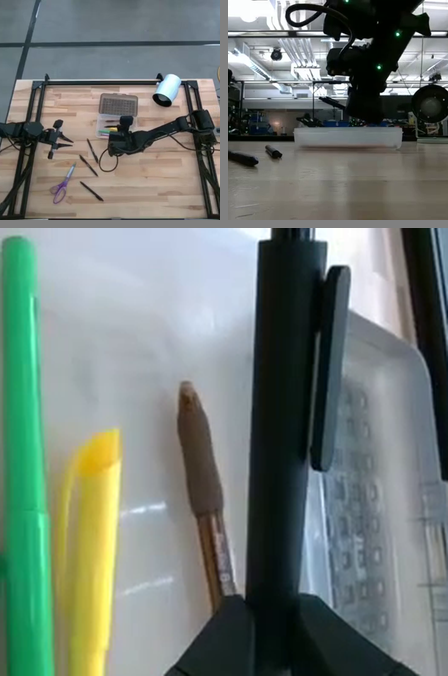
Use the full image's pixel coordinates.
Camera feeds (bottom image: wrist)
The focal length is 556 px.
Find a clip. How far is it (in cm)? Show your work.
Location: (329, 367)
Endpoints: (317, 470), (338, 265)
Size in the image = √((338 − 317)² + (470 − 265)²) = 206 px
Physical size ≈ 3.1 cm
Depth = focal length × physical size / size in the image = 556 × 3.1 / 206 = 8.4 cm
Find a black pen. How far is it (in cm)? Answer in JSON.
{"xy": [280, 416], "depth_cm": 8.8}
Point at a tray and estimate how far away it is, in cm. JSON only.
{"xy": [147, 431], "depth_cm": 18.9}
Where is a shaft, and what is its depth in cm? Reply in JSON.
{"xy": [271, 596], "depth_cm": 9.6}
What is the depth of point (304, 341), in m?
0.084
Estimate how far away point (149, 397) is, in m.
0.192
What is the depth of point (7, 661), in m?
0.139
